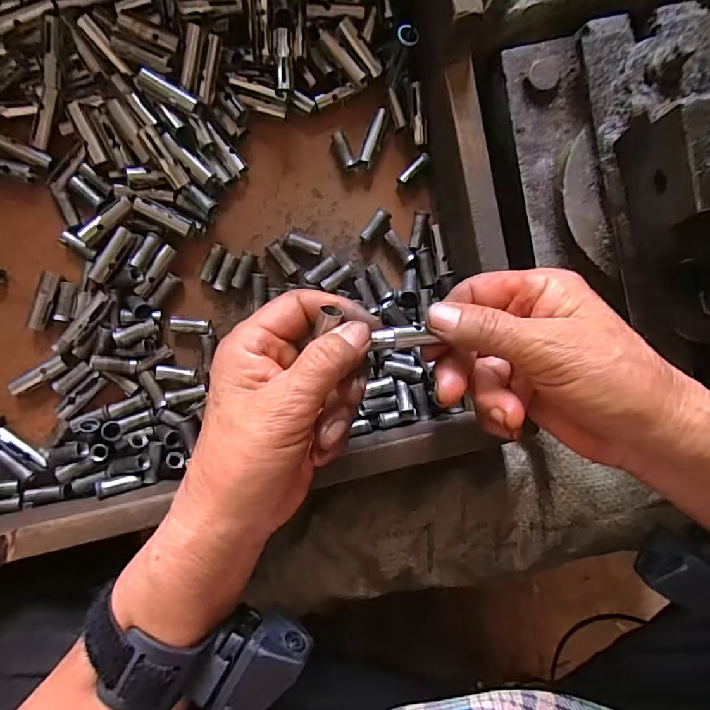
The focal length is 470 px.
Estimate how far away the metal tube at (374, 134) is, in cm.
31.6
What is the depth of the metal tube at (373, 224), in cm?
31.8
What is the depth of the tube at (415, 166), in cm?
31.8
